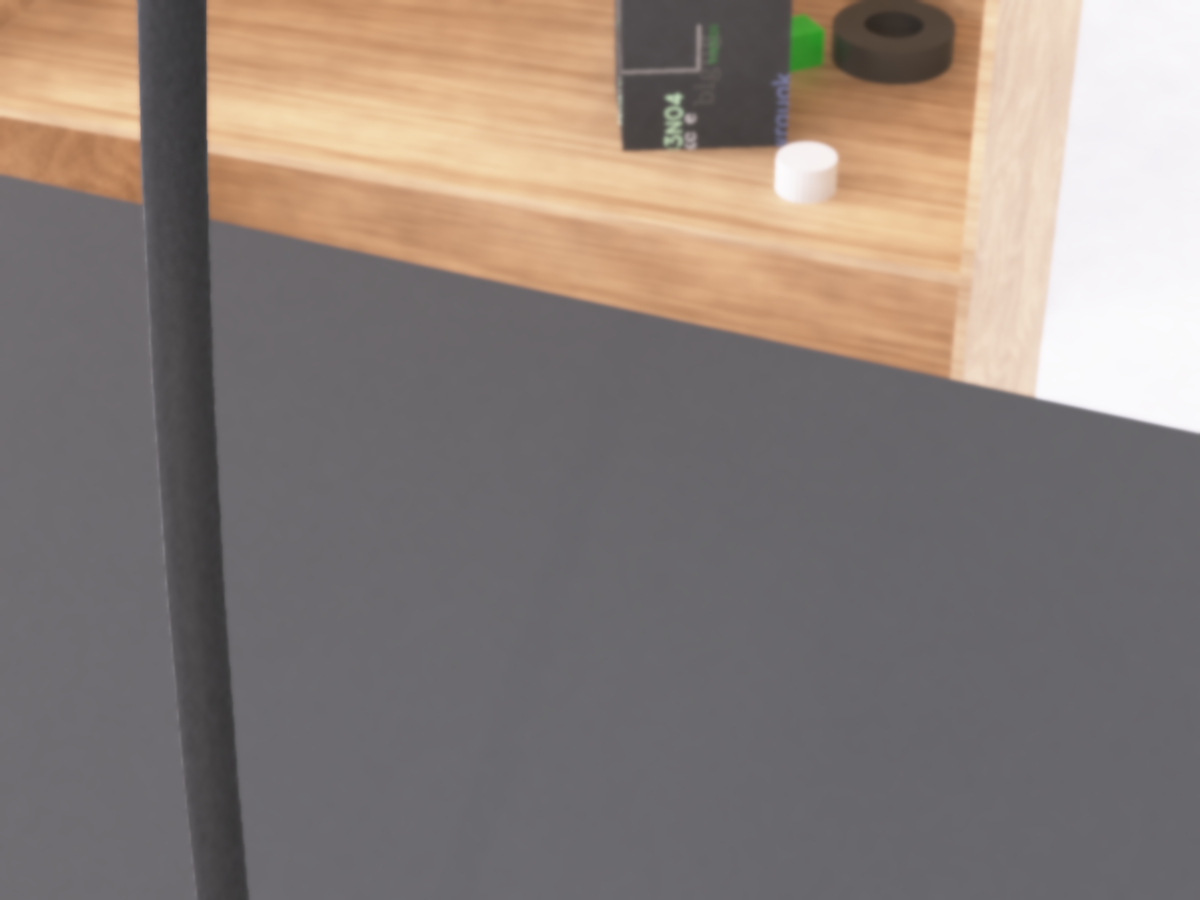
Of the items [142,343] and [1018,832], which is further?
[142,343]

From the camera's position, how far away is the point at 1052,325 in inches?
87.83

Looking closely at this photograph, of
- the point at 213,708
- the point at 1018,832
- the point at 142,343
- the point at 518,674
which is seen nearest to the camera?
the point at 213,708

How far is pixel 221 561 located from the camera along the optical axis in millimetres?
348

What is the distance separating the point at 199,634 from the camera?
1.152 feet

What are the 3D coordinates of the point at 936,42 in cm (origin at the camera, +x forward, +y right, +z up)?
(125.2, 17.8, 21.5)

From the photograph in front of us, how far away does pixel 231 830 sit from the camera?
1.233 ft

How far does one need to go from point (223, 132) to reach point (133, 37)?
0.417 ft

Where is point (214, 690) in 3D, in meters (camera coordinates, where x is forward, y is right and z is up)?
(0.358, -0.058, -0.036)

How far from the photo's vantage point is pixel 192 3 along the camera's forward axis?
0.969 ft

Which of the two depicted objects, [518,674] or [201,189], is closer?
[201,189]

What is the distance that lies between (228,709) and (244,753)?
279 millimetres

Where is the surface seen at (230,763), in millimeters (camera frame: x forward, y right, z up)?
(369, -58, -49)

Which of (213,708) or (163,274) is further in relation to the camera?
(213,708)

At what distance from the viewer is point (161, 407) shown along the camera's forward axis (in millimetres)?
329

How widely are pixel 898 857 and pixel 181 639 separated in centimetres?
29.5

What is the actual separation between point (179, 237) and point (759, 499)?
0.426 meters

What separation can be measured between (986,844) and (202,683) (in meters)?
0.303

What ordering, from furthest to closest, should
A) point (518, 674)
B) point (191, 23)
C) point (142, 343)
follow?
1. point (142, 343)
2. point (518, 674)
3. point (191, 23)

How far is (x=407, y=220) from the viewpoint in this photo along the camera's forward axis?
60.36 inches

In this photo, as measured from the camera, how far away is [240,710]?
2.130ft

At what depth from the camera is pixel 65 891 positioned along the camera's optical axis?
0.596 meters

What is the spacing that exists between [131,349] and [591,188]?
16.40 inches
